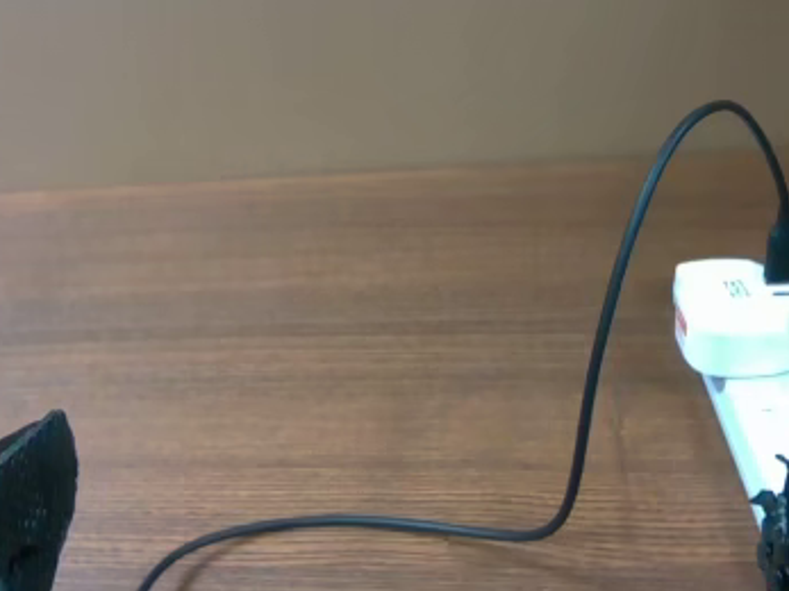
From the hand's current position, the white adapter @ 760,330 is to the right.
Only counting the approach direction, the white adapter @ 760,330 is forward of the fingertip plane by 0.198 meters.
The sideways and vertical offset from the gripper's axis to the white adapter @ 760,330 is 0.143 meters to the right and 0.120 meters down.
